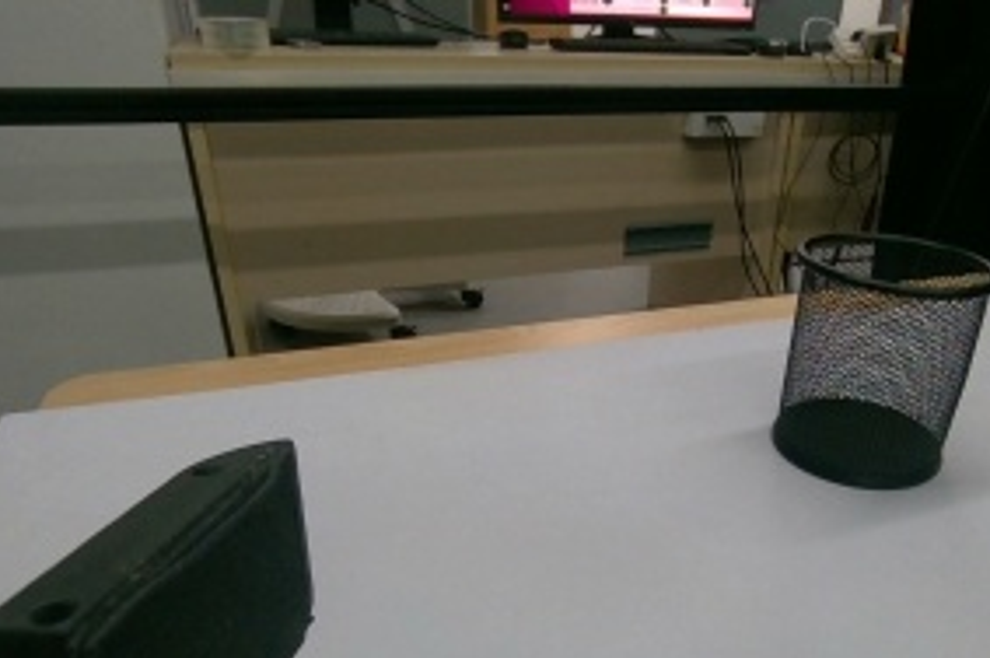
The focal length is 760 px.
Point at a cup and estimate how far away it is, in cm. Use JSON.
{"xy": [893, 288], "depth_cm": 30.7}
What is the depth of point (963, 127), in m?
1.387
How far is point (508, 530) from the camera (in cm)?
31.5
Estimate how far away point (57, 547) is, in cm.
29.5
